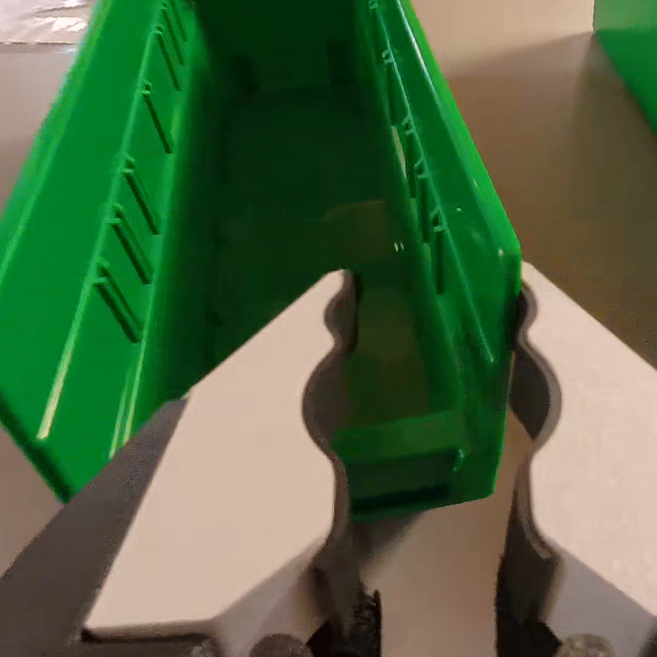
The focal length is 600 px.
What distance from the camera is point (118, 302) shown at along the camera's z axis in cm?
17.0

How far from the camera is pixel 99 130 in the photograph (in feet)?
0.613

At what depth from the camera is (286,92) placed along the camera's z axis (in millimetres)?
358

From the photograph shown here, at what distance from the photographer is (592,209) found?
0.846 feet

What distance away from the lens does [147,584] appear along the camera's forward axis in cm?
7.1

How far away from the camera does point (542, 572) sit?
2.63 inches

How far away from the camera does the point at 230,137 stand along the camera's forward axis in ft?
1.102

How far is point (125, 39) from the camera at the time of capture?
223mm
